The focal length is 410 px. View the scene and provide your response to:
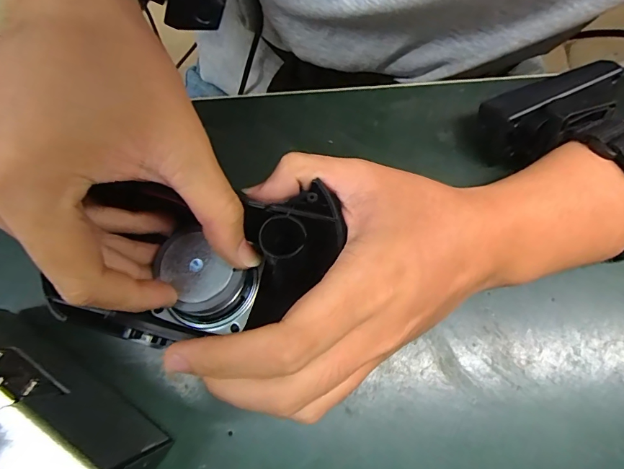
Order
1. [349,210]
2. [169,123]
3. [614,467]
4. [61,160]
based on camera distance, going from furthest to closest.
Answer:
[614,467] > [349,210] > [169,123] > [61,160]

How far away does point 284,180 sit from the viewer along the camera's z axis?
7.68 inches

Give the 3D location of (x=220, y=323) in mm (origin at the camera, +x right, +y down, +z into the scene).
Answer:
(-46, 45, 208)

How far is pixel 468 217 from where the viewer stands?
0.614 feet

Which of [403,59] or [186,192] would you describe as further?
[403,59]

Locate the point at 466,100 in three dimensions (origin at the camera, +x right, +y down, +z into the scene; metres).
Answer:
(0.105, -0.091, 0.277)

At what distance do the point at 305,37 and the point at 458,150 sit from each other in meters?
0.138

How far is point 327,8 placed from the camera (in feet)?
0.849

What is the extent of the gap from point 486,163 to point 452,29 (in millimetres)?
87

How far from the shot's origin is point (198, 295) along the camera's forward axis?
191 mm

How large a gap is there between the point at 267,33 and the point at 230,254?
230 millimetres

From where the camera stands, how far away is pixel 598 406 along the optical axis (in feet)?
0.727

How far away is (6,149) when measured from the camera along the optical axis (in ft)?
0.415

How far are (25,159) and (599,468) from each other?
0.291 metres

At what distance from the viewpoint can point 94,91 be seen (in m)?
0.141

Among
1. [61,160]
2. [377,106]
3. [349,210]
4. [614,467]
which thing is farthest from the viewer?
[377,106]

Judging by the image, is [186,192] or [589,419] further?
[589,419]

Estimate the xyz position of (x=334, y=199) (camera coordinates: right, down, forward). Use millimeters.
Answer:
(11, -16, 190)

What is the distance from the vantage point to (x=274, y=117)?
0.907 ft

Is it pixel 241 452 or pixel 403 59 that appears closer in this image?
pixel 241 452

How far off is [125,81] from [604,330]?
10.70 inches

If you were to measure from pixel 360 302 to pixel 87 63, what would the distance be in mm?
128

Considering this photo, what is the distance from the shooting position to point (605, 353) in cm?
23.0
